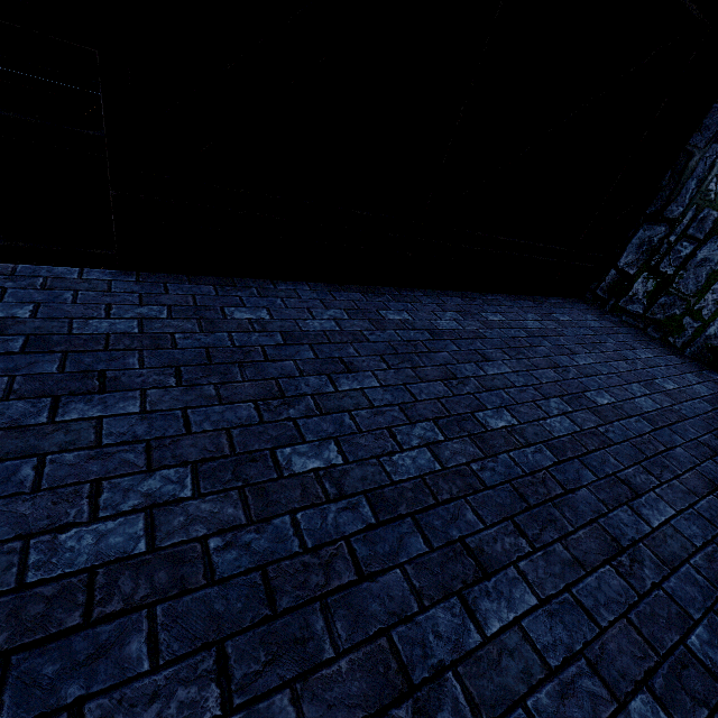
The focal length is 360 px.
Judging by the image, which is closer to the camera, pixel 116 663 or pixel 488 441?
pixel 116 663

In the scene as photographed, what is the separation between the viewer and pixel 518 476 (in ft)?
7.36

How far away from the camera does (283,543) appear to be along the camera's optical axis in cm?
151

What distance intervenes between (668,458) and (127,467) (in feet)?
12.4

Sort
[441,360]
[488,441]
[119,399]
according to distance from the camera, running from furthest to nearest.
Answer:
[441,360] → [488,441] → [119,399]

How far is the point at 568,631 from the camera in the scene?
1.54 metres

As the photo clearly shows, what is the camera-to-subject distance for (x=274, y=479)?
1752 millimetres

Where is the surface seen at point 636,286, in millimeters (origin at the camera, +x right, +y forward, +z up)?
(4559, 5895, 1188)

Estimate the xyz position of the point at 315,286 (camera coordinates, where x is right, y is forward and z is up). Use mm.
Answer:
(-449, 3732, 752)

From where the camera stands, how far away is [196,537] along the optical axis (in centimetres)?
144

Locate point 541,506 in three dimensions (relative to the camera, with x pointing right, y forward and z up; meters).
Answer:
(1.06, 2.09, -0.86)

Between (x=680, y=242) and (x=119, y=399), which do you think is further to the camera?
(x=680, y=242)

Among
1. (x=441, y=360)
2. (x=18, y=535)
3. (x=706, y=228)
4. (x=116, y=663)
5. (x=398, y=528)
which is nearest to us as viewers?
(x=116, y=663)

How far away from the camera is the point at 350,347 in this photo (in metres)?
2.95

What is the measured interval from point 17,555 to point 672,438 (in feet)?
14.5

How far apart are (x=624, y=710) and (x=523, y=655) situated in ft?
1.29

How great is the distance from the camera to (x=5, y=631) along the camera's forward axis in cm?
108

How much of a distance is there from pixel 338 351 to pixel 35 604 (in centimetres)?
208

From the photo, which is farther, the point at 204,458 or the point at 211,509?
the point at 204,458

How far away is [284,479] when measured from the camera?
1.77 metres

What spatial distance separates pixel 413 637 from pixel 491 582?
0.48 meters

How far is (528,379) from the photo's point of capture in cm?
334

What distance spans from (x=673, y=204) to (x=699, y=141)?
2.75 feet
